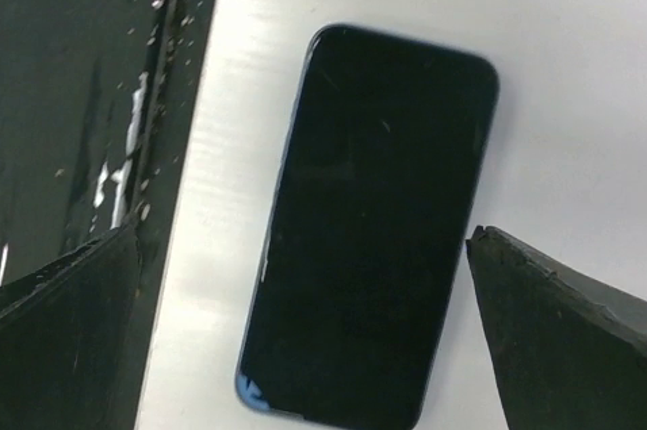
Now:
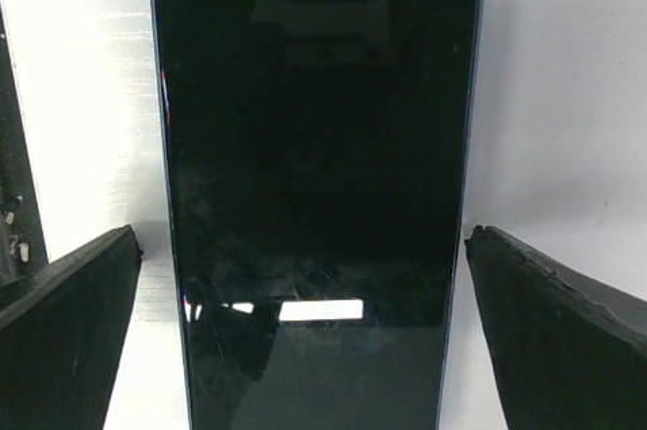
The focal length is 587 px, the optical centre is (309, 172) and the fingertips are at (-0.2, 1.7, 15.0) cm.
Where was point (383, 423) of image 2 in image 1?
[384, 392]
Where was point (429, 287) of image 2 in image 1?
[433, 279]
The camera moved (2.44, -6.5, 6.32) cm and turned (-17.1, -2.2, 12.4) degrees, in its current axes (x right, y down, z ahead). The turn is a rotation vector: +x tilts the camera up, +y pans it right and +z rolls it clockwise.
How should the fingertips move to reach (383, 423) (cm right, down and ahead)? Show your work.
Match in image 1: (384, 392)
Lens distortion: small
Without the rotation = (384, 392) rotated by (17.1, 2.2, -12.4) degrees = (427, 187)
Parallax in y = 187 - 423 = -236 px
Pixels from centre = 187 - 172 = 15 px
Depth = (focal length * move down - pixels from centre * move ahead) / parallax = (587 * (-6.5) - 15 * 6.32) / (-236) = (-3815.5 - 94.8) / (-236) = -3910.3 / (-236) = 16.6 cm
Right of the camera = (x - centre x) * depth / focal length = (383 - 309) * 16.6 / 587 = 2.1 cm
Down from the camera = (y - centre y) * depth / focal length = (423 - 172) * 16.6 / 587 = 7.1 cm
Offset = (right, down, depth) - fingertips = (2.1, 7.1, 16.6) - (-0.2, 1.7, 15.0) = (2.3, 5.4, 1.6) cm
Between the fingers? no
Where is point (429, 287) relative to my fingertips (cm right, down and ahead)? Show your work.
Match in image 1: (433, 279)
Lens distortion: small
Without the rotation = (433, 279) rotated by (17.1, 2.2, -12.4) degrees = (458, 72)
Parallax in y = 72 - 287 = -215 px
Pixels from centre = 72 - 172 = -100 px
Depth = (focal length * move down - pixels from centre * move ahead) / parallax = (587 * (-6.5) - (-100) * 6.32) / (-215) = (-3815.5 - (-632)) / (-215) = -3183.5 / (-215) = 14.8 cm
Right of the camera = (x - centre x) * depth / focal length = (429 - 309) * 14.8 / 587 = 3.0 cm
Down from the camera = (y - centre y) * depth / focal length = (287 - 172) * 14.8 / 587 = 2.9 cm
Offset = (right, down, depth) - fingertips = (3.0, 2.9, 14.8) - (-0.2, 1.7, 15.0) = (3.2, 1.2, -0.2) cm
Between the fingers? maybe
